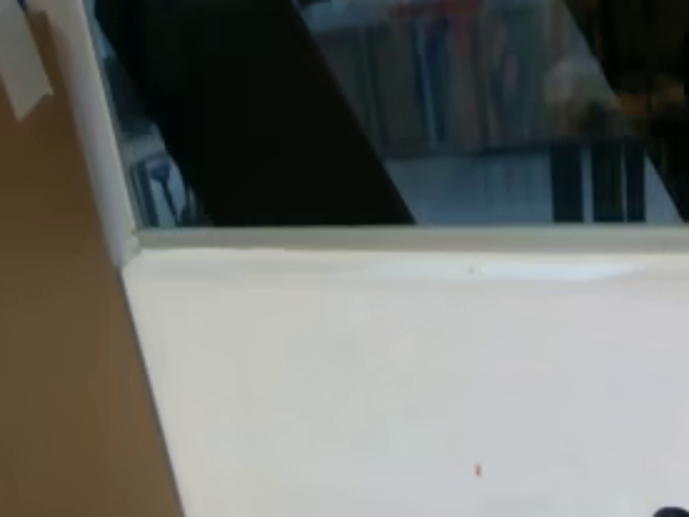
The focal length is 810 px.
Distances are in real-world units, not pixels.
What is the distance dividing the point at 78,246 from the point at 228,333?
0.165 m

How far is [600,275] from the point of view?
614mm

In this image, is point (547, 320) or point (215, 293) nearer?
point (547, 320)

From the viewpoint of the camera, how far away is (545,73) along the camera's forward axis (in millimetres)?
616

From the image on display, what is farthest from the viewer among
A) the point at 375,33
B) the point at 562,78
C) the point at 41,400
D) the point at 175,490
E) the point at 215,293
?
the point at 175,490

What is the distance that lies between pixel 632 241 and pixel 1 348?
517mm

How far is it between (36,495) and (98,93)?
37.9 cm

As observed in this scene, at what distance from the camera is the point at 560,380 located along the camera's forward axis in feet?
2.155

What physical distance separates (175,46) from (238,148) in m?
0.110

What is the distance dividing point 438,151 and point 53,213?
346 mm

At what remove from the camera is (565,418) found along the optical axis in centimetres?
66.7

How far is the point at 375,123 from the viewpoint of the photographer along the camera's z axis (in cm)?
68.7

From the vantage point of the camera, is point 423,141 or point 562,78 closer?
point 562,78

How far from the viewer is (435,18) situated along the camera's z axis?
24.96 inches

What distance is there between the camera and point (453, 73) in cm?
64.4

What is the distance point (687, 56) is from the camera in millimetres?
573

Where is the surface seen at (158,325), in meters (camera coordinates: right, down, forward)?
(-0.190, 0.069, 0.816)

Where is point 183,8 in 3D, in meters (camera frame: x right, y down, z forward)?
(-0.145, -0.224, 0.722)

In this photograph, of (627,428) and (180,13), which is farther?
(180,13)

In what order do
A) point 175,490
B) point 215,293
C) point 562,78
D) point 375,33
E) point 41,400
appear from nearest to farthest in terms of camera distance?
1. point 562,78
2. point 375,33
3. point 41,400
4. point 215,293
5. point 175,490

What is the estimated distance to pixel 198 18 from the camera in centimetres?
72.0

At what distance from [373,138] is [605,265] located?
21.5 centimetres

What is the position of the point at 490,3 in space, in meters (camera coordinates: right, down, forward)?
(0.108, -0.190, 0.613)
